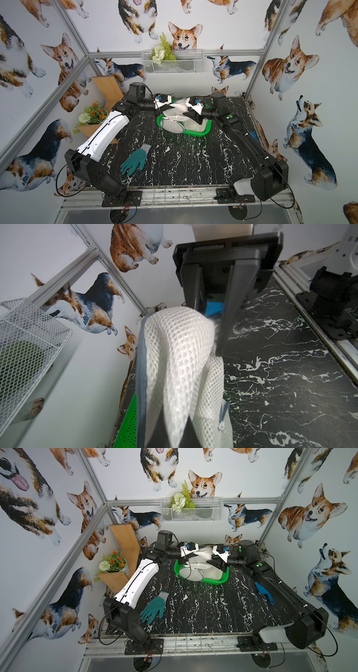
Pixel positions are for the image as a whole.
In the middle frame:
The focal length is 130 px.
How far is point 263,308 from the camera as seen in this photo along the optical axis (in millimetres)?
509

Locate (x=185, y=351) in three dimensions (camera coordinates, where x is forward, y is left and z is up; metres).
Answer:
(0.083, -0.007, -0.011)

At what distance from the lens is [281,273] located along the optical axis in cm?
57.0

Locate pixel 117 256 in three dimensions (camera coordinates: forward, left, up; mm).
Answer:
(621, 287, 358)

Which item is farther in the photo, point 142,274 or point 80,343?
point 142,274

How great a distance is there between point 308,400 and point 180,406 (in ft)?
1.385

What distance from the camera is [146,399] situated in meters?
0.085

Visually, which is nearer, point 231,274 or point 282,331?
point 231,274

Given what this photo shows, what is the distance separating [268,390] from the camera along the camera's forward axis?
35.2 centimetres

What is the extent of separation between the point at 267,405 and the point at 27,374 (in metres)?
0.564

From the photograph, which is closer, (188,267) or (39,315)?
(188,267)

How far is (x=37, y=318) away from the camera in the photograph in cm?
29.0

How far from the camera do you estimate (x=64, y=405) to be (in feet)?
1.246

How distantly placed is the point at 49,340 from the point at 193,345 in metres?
0.378

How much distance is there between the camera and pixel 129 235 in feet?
1.823

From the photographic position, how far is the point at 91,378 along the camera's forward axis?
46.9 cm

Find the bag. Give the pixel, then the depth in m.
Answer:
(180,359), 0.081 m

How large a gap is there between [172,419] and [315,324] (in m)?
0.560
